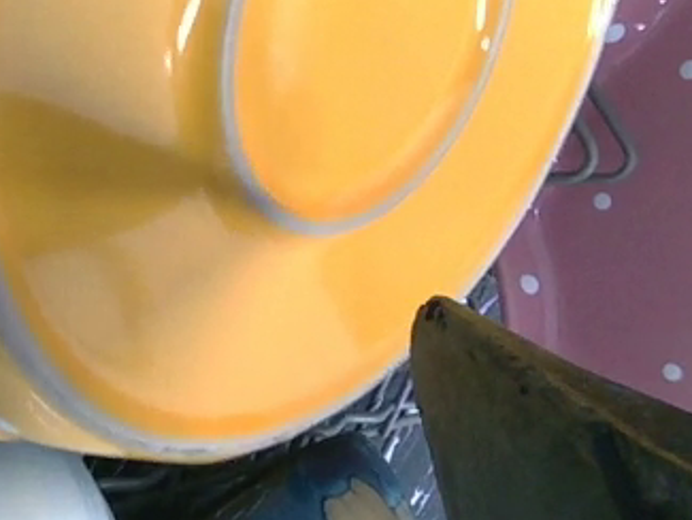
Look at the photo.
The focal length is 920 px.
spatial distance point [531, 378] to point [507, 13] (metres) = 0.102
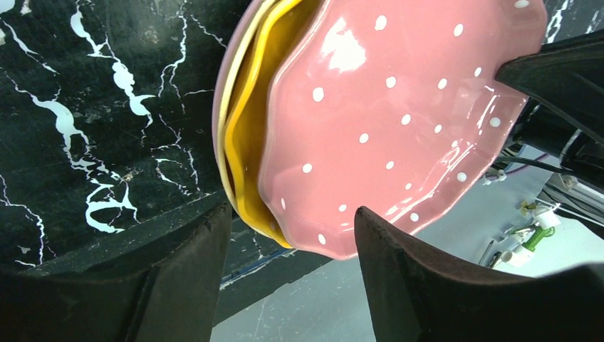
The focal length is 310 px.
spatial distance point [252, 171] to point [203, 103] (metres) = 0.053
